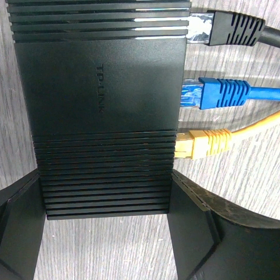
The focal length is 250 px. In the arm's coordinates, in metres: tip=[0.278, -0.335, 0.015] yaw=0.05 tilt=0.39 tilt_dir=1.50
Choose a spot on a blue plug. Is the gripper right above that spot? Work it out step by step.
Blue plug: at (213, 94)
Where the gripper would land: (104, 171)
Gap right in the picture ≈ 0.051 m
Gap up in the picture ≈ 0.052 m
Picture right, in the arm's axes = (cos(yaw), sin(yaw)) = (cos(0.05), sin(0.05)) = (0.999, 0.050)
Picture up, in the arm's axes = (-sin(yaw), cos(yaw)) = (-0.050, 0.999)
Move = gap right × picture right + gap up × picture up = 0.051 × (0.999, 0.050) + 0.052 × (-0.050, 0.999) = (0.048, 0.054) m
Goal = tip + move = (0.278, -0.335) + (0.048, 0.054) = (0.326, -0.281) m
Distance to move = √(0.048² + 0.054²) = 0.072 m
Lined up (within 0.02 m)? 0.072 ≥ 0.02, so no
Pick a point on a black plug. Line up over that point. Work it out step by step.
Black plug: at (231, 30)
Where the gripper would land: (104, 171)
Gap right in the picture ≈ 0.053 m
Gap up in the picture ≈ 0.078 m
Picture right, in the arm's axes = (cos(yaw), sin(yaw)) = (cos(0.05), sin(0.05)) = (0.999, 0.050)
Picture up, in the arm's axes = (-sin(yaw), cos(yaw)) = (-0.050, 0.999)
Move = gap right × picture right + gap up × picture up = 0.053 × (0.999, 0.050) + 0.078 × (-0.050, 0.999) = (0.049, 0.081) m
Goal = tip + move = (0.278, -0.335) + (0.049, 0.081) = (0.327, -0.254) m
Distance to move = √(0.049² + 0.081²) = 0.095 m
Lined up already (within 0.02 m)? 0.095 ≥ 0.02, so no
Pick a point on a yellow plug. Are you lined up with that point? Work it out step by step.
Yellow plug: at (204, 144)
Where the gripper would land: (104, 171)
Gap right in the picture ≈ 0.051 m
Gap up in the picture ≈ 0.024 m
Picture right, in the arm's axes = (cos(yaw), sin(yaw)) = (cos(0.05), sin(0.05)) = (0.999, 0.050)
Picture up, in the arm's axes = (-sin(yaw), cos(yaw)) = (-0.050, 0.999)
Move = gap right × picture right + gap up × picture up = 0.051 × (0.999, 0.050) + 0.024 × (-0.050, 0.999) = (0.050, 0.027) m
Goal = tip + move = (0.278, -0.335) + (0.050, 0.027) = (0.328, -0.308) m
Distance to move = √(0.050² + 0.027²) = 0.057 m
Lined up (within 0.02 m)? 0.057 ≥ 0.02, so no
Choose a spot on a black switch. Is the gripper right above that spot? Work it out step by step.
Black switch: at (102, 87)
Where the gripper would land: (104, 171)
Gap right in the picture ≈ -0.001 m
Gap up in the picture ≈ 0.058 m
Picture right, in the arm's axes = (cos(yaw), sin(yaw)) = (cos(0.05), sin(0.05)) = (0.999, 0.050)
Picture up, in the arm's axes = (-sin(yaw), cos(yaw)) = (-0.050, 0.999)
Move = gap right × picture right + gap up × picture up = -0.001 × (0.999, 0.050) + 0.058 × (-0.050, 0.999) = (-0.004, 0.058) m
Goal = tip + move = (0.278, -0.335) + (-0.004, 0.058) = (0.274, -0.277) m
Distance to move = √((-0.004)² + 0.058²) = 0.058 m
Lined up (within 0.02 m)? 0.058 ≥ 0.02, so no
